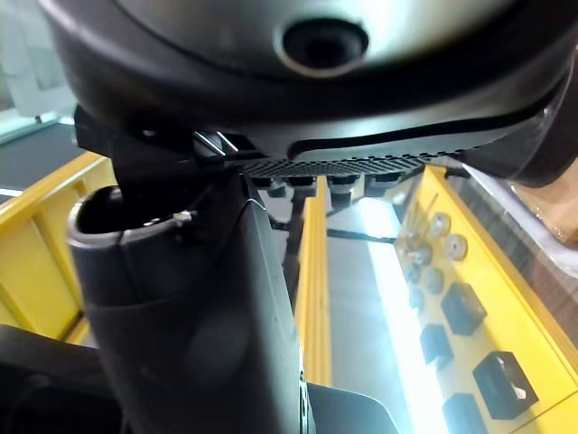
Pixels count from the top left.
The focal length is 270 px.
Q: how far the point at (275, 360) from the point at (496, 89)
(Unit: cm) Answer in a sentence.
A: Measured point to point, the point at (275, 360) and the point at (496, 89) are 7.7 cm apart.
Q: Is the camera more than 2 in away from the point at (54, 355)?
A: yep
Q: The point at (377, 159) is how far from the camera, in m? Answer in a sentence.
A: From where the picture was taken, the point at (377, 159) is about 0.070 m away.
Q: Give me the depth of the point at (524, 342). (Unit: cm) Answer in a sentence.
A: The point at (524, 342) is at a depth of 57.2 cm.
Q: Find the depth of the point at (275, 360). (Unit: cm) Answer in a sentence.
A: From where the picture was taken, the point at (275, 360) is about 7.4 cm away.
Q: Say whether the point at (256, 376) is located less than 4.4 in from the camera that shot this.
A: yep
